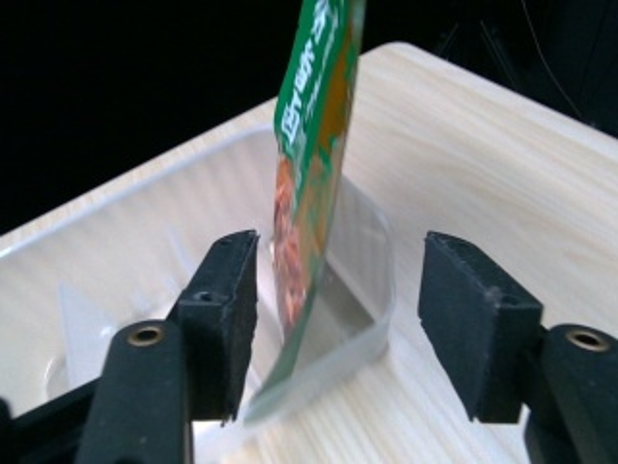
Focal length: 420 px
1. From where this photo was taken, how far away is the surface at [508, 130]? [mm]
361
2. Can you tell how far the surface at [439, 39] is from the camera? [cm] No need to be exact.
123
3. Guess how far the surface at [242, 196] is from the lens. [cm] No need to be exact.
30
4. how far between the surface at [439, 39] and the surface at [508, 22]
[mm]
189
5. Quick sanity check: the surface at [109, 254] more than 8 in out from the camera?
yes
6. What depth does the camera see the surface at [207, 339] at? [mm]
72
